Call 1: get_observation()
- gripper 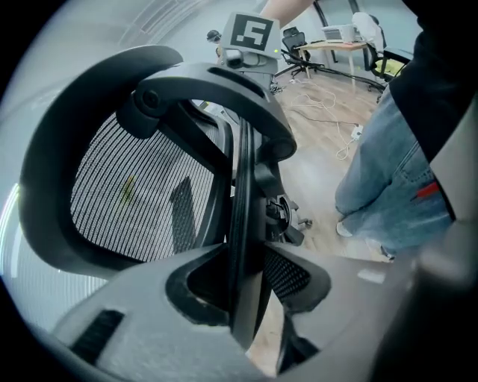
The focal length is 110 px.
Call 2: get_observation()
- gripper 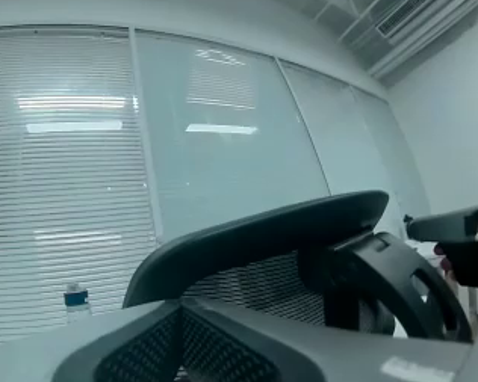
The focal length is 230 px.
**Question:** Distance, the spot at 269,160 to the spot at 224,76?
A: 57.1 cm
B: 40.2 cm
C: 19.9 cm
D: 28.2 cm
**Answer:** A

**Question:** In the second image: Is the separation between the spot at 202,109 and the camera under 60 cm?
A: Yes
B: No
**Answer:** B

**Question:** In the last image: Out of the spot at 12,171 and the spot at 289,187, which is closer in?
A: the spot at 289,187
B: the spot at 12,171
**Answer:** B

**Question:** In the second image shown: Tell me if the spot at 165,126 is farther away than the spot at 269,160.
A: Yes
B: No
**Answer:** B

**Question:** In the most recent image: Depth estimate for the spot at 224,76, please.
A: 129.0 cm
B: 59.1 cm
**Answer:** A

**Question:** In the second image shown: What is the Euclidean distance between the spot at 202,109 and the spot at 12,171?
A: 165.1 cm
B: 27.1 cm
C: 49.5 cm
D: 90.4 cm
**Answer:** D

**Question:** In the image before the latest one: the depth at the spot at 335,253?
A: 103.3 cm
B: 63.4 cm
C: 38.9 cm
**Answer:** B

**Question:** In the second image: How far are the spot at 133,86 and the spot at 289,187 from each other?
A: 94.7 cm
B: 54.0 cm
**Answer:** A

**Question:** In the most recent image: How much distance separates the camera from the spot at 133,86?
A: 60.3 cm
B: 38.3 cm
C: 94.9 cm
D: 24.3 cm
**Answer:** C

